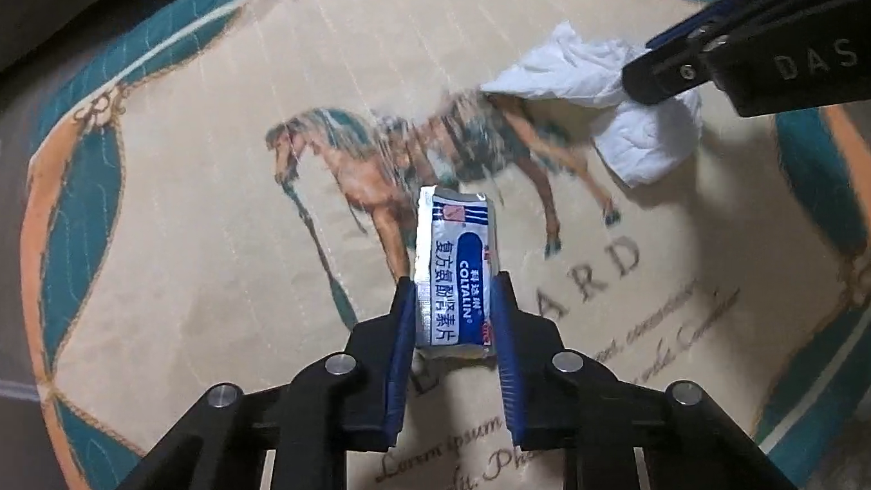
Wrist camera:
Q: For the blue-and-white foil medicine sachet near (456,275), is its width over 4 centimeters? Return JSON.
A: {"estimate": false}
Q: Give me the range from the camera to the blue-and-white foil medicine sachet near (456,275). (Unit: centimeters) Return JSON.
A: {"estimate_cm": 12.3}
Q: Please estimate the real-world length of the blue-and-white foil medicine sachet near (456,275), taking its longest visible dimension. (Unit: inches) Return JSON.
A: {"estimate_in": 2.1}
